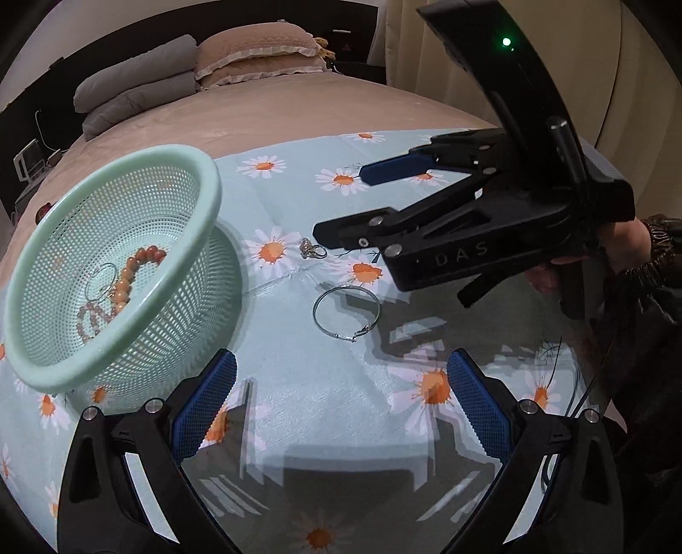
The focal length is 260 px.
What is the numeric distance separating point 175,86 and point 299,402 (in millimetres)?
1352

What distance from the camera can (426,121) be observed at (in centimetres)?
48.9

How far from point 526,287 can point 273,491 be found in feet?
0.824

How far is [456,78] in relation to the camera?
1.048 meters

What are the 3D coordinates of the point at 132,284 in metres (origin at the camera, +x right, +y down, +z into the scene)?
(-0.176, 0.006, 0.170)

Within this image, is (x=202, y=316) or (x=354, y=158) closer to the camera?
(x=202, y=316)

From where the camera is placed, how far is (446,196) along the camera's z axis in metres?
0.104

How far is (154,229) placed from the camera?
8.14 inches

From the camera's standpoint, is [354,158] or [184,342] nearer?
[184,342]

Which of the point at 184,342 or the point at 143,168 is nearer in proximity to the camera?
the point at 184,342

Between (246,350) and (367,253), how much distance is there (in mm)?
119

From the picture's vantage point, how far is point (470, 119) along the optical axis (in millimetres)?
610

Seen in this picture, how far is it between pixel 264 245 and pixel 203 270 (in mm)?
63

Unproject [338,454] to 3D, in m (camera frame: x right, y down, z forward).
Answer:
(-0.001, 0.093, 0.116)

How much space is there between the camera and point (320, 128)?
0.392 metres

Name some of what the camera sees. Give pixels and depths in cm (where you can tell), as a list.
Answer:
- thin silver hoop (346, 313)
- orange bead bracelet (127, 273)
- small silver ring (310, 252)
- mint green mesh basket (63, 371)
- daisy-print cloth (323, 384): 14.0 cm

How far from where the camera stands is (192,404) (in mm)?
70

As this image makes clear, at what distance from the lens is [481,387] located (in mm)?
80
